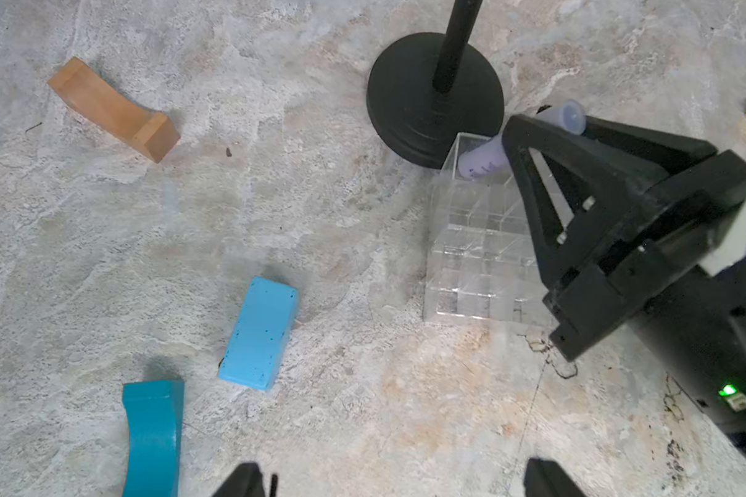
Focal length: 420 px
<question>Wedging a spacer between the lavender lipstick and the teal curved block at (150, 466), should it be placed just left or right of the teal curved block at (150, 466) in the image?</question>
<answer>right</answer>
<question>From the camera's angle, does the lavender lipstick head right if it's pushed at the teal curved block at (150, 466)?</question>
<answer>no</answer>
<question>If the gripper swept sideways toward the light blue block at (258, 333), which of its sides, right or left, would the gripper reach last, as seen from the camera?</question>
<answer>left</answer>
